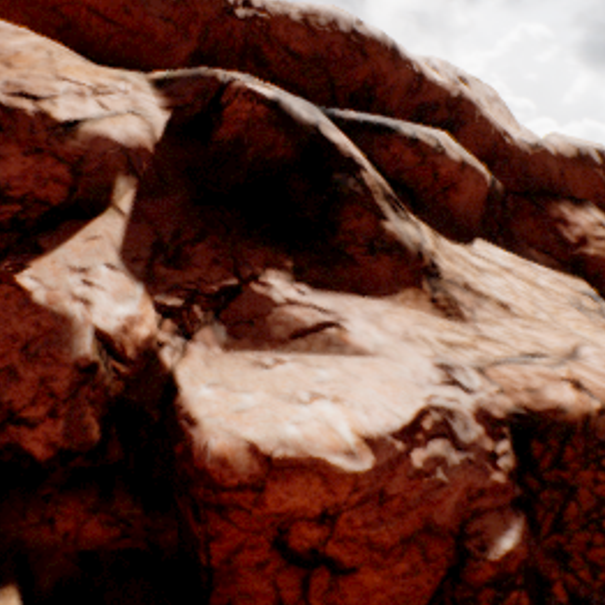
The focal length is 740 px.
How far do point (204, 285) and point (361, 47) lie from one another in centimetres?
1357

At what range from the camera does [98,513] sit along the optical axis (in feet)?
49.5

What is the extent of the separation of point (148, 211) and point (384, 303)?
6927 millimetres

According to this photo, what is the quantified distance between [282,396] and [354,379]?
5.97 ft

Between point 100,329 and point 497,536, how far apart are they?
924 centimetres

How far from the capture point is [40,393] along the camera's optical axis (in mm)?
15221

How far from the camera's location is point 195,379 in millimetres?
16727

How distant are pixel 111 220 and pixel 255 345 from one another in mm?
4880

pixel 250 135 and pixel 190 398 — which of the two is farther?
pixel 250 135

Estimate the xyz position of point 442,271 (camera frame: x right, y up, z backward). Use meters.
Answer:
(4.08, 1.02, -22.06)

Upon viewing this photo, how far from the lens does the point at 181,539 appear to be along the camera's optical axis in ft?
50.4

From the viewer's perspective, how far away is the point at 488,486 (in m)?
15.9

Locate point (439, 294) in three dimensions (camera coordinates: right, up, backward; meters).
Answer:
(3.88, 0.34, -21.43)

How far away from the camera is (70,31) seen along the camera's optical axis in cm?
2709

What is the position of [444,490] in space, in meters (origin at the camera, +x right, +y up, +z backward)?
(2.78, -3.63, -15.30)

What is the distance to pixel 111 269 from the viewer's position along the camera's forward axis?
17.4 meters

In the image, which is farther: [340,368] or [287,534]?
[340,368]

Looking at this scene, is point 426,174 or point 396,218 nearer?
point 396,218

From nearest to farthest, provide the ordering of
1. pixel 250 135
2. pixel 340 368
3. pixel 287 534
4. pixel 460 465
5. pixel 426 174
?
1. pixel 287 534
2. pixel 460 465
3. pixel 340 368
4. pixel 250 135
5. pixel 426 174

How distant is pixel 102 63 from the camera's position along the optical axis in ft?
90.6

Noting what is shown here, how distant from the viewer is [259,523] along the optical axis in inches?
558

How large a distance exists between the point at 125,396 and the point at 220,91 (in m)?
10.9

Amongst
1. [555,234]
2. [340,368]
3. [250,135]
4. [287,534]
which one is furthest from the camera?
[555,234]
